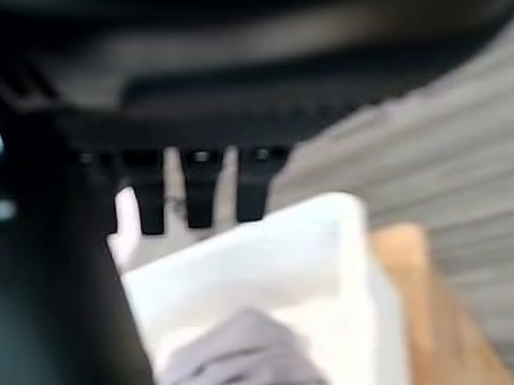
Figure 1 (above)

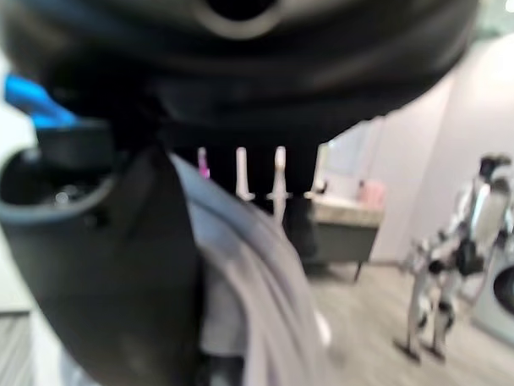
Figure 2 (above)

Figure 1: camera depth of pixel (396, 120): 1.194 m
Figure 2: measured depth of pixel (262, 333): 0.080 m
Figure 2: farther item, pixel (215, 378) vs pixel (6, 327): pixel (6, 327)
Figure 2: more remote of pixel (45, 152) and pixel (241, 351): pixel (241, 351)
